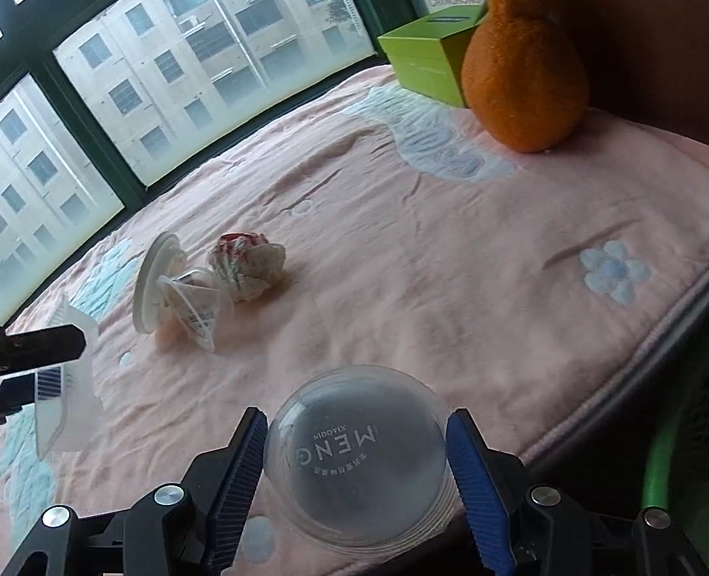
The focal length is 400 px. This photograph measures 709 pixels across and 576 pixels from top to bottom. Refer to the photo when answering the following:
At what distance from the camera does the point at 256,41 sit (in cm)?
67.4

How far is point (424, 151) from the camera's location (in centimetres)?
37.7

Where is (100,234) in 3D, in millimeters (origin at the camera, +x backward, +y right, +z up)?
(-715, -530, 119)

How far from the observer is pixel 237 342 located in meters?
0.282

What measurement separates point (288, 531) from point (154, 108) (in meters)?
0.777

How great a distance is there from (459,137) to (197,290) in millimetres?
282

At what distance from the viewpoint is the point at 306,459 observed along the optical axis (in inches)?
4.49

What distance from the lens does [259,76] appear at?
0.718 meters

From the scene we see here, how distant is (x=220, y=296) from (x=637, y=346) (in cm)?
26.1

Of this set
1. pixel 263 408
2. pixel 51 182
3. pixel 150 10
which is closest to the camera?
pixel 263 408

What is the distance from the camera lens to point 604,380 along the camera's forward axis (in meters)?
0.153

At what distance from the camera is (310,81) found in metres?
0.760

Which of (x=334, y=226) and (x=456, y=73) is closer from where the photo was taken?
(x=334, y=226)

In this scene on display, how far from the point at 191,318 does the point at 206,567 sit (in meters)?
0.266

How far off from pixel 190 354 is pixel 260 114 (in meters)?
0.613

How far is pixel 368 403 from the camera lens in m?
0.127

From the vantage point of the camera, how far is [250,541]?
167 millimetres

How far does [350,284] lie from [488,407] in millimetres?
136

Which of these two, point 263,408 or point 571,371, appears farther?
point 263,408

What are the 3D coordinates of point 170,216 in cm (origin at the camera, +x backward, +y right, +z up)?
(-57.8, -28.7, 11.5)

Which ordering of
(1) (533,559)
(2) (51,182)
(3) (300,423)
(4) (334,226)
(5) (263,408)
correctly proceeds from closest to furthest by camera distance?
(1) (533,559)
(3) (300,423)
(5) (263,408)
(4) (334,226)
(2) (51,182)

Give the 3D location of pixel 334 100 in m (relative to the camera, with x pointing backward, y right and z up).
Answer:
(-0.641, -0.034, 0.326)

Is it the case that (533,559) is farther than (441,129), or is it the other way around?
(441,129)
